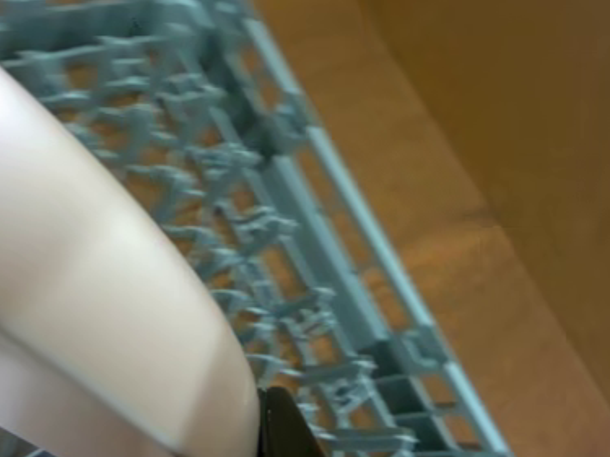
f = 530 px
the surface at x=264, y=404 depth estimate:
8cm
the surface at x=186, y=153 depth (from camera):
42cm
the surface at x=583, y=135 distance from lens:
51cm
